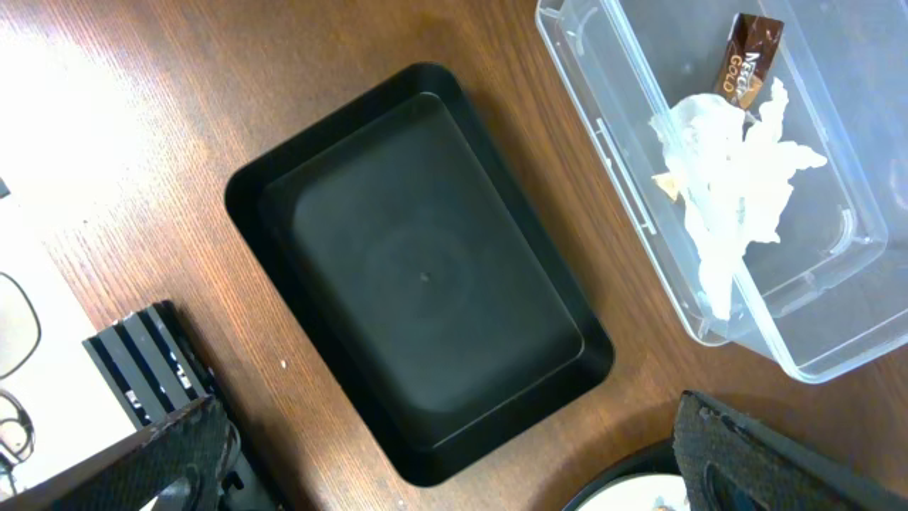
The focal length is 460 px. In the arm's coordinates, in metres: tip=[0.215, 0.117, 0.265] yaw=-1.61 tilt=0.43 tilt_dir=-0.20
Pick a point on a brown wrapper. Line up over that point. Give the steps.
Brown wrapper: at (755, 36)
Going straight down, the gripper lands at: (427, 287)
Gap right in the picture ≈ 0.251 m
Gap up in the picture ≈ 0.199 m
Picture right, in the arm's axes = (cos(yaw), sin(yaw)) = (cos(-1.61), sin(-1.61)) = (-0.039, -0.999)
Picture up, in the arm's axes = (-sin(yaw), cos(yaw)) = (0.999, -0.039)
Move = gap right · picture right + gap up · picture up = 0.251 · (-0.039, -0.999) + 0.199 · (0.999, -0.039) = (0.189, -0.259) m
Target = tip + move = (0.215, 0.117) + (0.189, -0.259) = (0.404, -0.142) m
Length of the move = √(0.189² + (-0.259)²) = 0.321 m
Lined up before the move (within 0.02 m)? 0.321 ≥ 0.02, so no
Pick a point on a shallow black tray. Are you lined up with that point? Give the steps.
Shallow black tray: at (379, 210)
Going straight down, the gripper lands at: (427, 287)
Gap right in the picture ≈ -0.038 m
Gap up in the picture ≈ 0.061 m
Picture right, in the arm's axes = (cos(yaw), sin(yaw)) = (cos(-1.61), sin(-1.61)) = (-0.039, -0.999)
Picture up, in the arm's axes = (-sin(yaw), cos(yaw)) = (0.999, -0.039)
Move = gap right · picture right + gap up · picture up = -0.038 · (-0.039, -0.999) + 0.061 · (0.999, -0.039) = (0.062, 0.036) m
Target = tip + move = (0.215, 0.117) + (0.062, 0.036) = (0.277, 0.153) m
Length of the move = √(0.062² + 0.036²) = 0.072 m
Lined up (within 0.02 m)? 0.072 ≥ 0.02, so no
